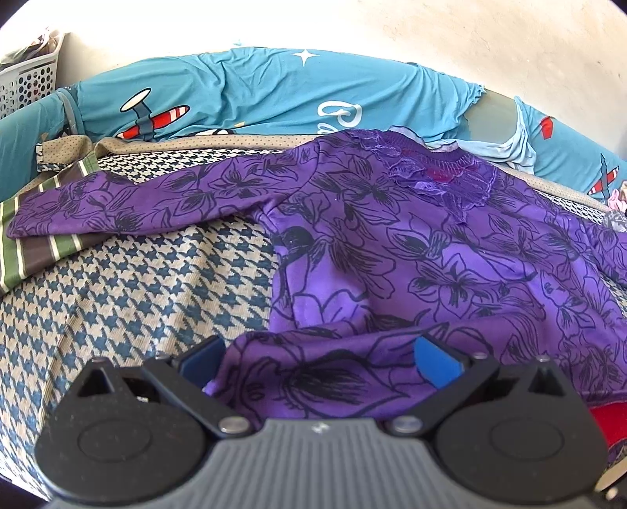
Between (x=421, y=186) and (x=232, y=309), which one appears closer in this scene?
(x=232, y=309)

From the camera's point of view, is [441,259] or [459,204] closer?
[441,259]

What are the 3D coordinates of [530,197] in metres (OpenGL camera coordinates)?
(0.363, 0.124, -0.398)

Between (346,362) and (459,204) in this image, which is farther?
(459,204)

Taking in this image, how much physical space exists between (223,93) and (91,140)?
1.027ft

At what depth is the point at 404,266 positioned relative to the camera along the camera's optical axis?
0.266m

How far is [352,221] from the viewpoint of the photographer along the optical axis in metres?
0.300

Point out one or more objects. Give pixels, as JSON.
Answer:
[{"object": "white perforated basket", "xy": [28, 78]}]

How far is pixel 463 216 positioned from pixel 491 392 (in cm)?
29.9

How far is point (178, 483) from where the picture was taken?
40mm

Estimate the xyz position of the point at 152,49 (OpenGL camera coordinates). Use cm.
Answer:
(-36.1, 47.5, -41.2)

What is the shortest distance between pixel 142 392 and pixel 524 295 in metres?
0.302

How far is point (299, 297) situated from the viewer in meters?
0.214

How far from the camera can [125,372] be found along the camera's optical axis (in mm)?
79

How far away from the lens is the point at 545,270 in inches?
10.31

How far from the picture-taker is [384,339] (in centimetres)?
15.3

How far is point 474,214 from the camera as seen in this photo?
33.9cm

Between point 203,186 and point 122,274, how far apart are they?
0.151 meters
